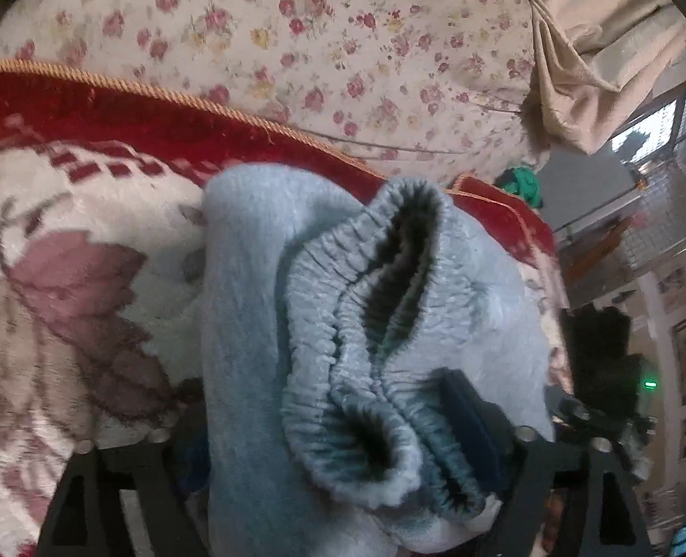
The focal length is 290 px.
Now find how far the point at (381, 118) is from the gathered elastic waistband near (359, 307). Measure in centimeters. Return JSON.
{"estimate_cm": 36.0}
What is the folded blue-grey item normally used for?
Wearing as clothing
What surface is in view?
It is a soft, patterned fabric surface, like a blanket or rug, with leaf designs and a red border.
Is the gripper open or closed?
Open
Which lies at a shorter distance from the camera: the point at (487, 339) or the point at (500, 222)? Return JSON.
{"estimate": "point at (487, 339)"}
